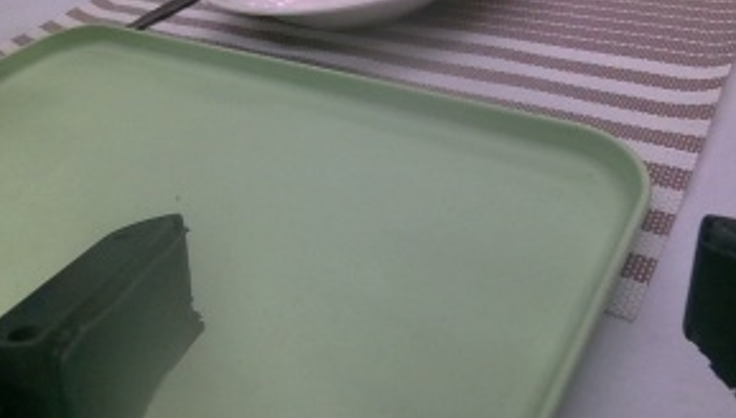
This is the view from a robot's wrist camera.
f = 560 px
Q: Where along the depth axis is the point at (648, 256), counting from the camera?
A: Roughly 17.5 cm
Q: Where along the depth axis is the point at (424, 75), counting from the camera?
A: Roughly 27.5 cm
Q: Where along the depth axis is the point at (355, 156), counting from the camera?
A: Roughly 23.1 cm
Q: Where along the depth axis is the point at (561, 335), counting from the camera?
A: Roughly 15.6 cm
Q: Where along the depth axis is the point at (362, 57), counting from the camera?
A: Roughly 29.8 cm
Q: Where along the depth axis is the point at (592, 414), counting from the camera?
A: Roughly 14.3 cm
